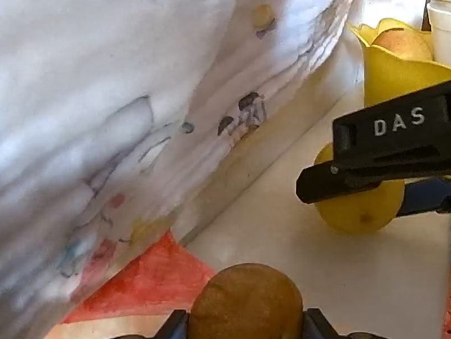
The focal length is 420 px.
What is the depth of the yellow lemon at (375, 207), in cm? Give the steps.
True size: about 4.4 cm
Endpoints: (326, 223), (403, 199)
Size in pixels = sqrt((403 - 326)^2 + (223 - 199)^2) = 81 px
Depth = focal length * true size / size in pixels = 420 * 4.4 / 81 = 22.8 cm
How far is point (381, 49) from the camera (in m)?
0.274
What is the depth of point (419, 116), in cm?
12.8
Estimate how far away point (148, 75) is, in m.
0.088
